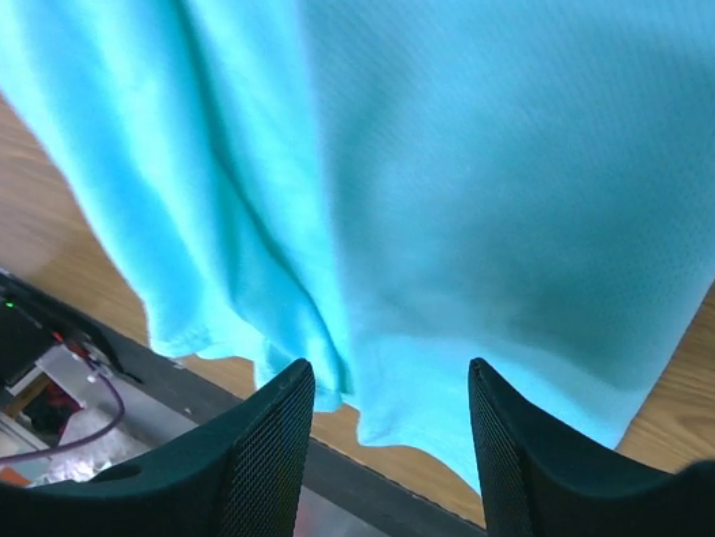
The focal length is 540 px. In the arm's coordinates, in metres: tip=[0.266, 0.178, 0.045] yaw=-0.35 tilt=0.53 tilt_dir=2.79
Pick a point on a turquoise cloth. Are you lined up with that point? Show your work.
Turquoise cloth: pixel (389, 176)
Spot straight below the gripper: (425, 316)
Gap right in the image ≈ -0.009 m
Gap up in the image ≈ 0.049 m
Image right, in the arm's axes = (cos(yaw), sin(yaw)) = (cos(-0.35), sin(-0.35)) = (0.939, -0.343)
Image up, in the arm's axes = (-sin(yaw), cos(yaw)) = (0.343, 0.939)
Move = gap right × image right + gap up × image up = -0.009 × (0.939, -0.343) + 0.049 × (0.343, 0.939) = (0.008, 0.049) m
Target = tip + move = (0.266, 0.178) + (0.008, 0.049) = (0.274, 0.227) m
Length of the move = √(0.008² + 0.049²) = 0.050 m
Lined up (within 0.02 m)? 0.050 ≥ 0.02, so no
